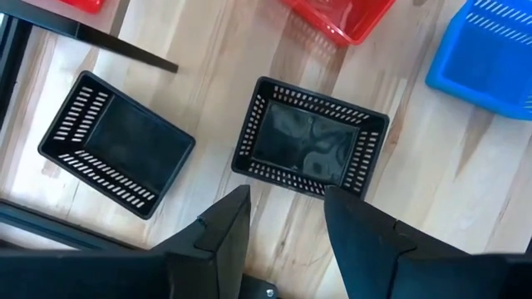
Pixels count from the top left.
> Need the vertical delta between the gripper's pointing axis and the blue basket seen at (480, 69) in gripper coordinates. (in cm) Tell me briefly.
Looks like 3.8 cm up.
> if the hand moves 43 cm straight ahead, does it still fall short of the black basket seen at (309, 145)
No.
> Give the two-axis move, ignoring depth, that centers the gripper on the red basket seen at (346, 19). (in cm) Answer in a sentence.
Move the gripper 9.2 cm to the right and 10.0 cm up.
> The black basket seen at (309, 145) is to the right of the end effector, true?
Yes.
> Would a 15 cm advance of the TCP along its approach vector fall short of the blue basket seen at (480, 69)?
Yes.
